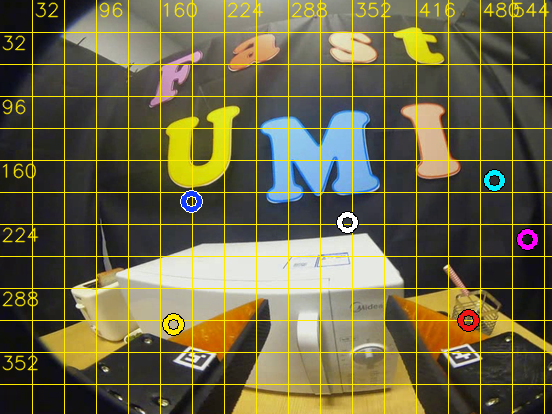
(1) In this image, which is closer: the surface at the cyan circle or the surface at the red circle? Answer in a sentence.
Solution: The nearer one is the surface at the red circle.
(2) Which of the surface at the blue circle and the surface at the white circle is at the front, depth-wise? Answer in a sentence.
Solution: The surface at the white circle is closer to the camera.
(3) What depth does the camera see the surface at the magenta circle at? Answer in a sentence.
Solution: The surface at the magenta circle sits about 14.5 inches away.
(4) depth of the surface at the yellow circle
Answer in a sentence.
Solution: I'd say 10.3 inches.
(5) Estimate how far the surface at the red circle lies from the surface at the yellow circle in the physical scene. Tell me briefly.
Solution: Close to 19.3 inches.
